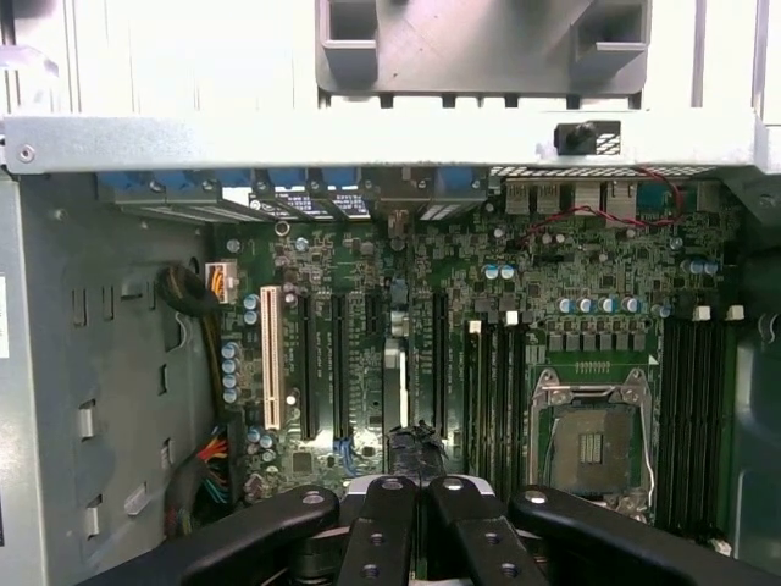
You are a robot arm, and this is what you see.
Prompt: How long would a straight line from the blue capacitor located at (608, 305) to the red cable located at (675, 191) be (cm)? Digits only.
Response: 7.7

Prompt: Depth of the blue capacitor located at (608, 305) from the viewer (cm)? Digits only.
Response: 29.2

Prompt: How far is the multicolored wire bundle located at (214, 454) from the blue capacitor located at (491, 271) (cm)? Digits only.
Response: 19.1

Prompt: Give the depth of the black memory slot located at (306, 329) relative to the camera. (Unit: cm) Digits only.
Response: 29.2

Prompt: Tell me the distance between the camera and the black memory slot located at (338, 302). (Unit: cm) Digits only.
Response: 29.3

